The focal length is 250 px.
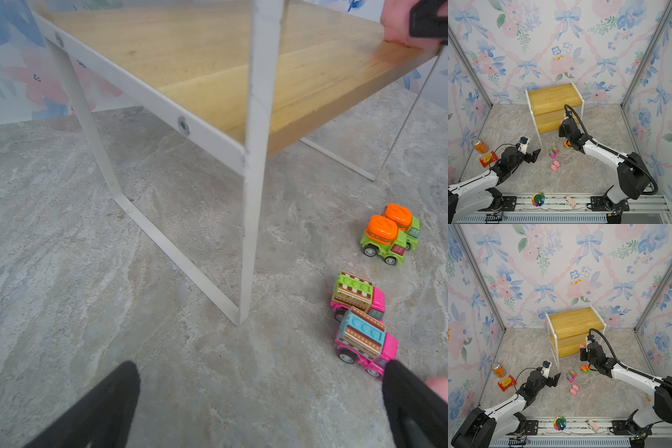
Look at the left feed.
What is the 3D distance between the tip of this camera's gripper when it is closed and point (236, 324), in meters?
0.128

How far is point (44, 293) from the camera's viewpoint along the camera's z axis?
24.4 centimetres

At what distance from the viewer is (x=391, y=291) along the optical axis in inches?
9.13

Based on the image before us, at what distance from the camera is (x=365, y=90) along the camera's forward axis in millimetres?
149

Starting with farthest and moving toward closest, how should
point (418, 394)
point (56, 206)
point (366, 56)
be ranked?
point (56, 206) → point (366, 56) → point (418, 394)

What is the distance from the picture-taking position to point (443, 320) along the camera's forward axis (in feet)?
0.692

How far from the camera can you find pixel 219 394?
18.5 cm

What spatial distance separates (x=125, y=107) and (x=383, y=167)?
0.445 metres

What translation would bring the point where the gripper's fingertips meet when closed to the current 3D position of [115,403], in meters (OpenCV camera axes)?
(-0.047, 0.000, -0.009)

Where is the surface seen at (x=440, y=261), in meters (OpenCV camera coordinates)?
(0.250, 0.040, 0.254)

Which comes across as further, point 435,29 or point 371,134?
point 371,134

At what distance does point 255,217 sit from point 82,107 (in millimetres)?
202

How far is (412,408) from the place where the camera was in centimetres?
6.7

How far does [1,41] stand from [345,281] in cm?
52.2

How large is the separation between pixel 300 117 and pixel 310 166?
0.276 metres

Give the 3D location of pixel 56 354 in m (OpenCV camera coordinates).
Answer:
(-0.124, 0.093, 0.210)

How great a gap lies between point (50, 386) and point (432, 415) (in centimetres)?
23.1

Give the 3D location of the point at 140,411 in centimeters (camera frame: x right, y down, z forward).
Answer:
(-5.6, 12.1, 18.2)

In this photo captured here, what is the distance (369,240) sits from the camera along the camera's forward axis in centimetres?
25.2

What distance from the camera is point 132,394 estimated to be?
9.4 cm

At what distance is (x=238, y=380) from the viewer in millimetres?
191

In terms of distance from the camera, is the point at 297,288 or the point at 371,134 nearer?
the point at 297,288

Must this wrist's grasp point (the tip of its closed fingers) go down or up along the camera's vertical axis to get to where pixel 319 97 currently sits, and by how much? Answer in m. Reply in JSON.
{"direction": "up", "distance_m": 0.115}

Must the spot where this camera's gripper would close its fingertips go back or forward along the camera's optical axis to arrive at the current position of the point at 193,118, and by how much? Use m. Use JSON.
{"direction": "forward", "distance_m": 0.017}

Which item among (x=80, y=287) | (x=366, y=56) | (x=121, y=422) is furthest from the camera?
(x=80, y=287)

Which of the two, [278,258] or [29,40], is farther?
[29,40]

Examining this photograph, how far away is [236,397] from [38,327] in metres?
0.167
